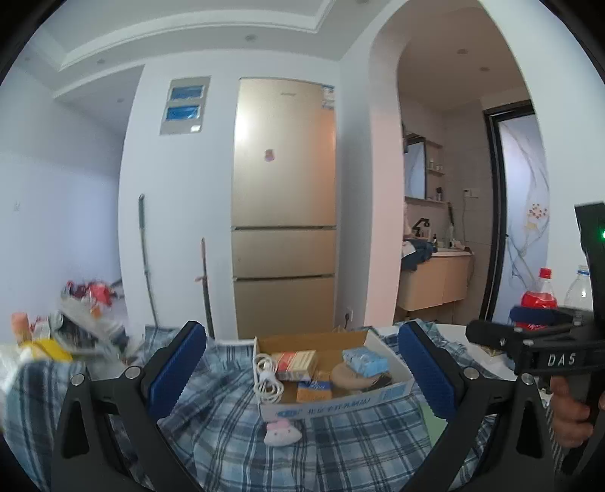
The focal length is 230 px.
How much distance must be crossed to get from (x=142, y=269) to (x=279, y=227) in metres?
1.13

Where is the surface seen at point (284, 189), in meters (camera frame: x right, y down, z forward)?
(-0.086, -0.315, 1.086)

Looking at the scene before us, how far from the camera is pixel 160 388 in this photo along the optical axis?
6.1 cm

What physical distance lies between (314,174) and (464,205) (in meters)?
1.62

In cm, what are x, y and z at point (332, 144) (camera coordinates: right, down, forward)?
(15.6, -57.7, 111.0)

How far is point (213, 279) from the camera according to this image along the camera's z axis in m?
1.56

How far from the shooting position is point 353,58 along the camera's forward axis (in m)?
1.28

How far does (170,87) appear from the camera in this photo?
122.7cm

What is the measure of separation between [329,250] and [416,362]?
110.8 cm

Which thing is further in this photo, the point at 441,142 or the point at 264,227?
the point at 441,142

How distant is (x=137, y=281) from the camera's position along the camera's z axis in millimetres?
1413

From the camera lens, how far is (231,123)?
1420 millimetres

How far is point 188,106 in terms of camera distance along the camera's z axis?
1.30 meters

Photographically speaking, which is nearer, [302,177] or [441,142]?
[302,177]

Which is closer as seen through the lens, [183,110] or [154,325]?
[183,110]

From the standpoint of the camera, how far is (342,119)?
5.217 feet

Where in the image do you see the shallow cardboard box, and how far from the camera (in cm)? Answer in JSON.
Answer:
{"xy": [340, 402], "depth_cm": 27.1}

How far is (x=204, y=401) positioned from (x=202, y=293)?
1414 mm
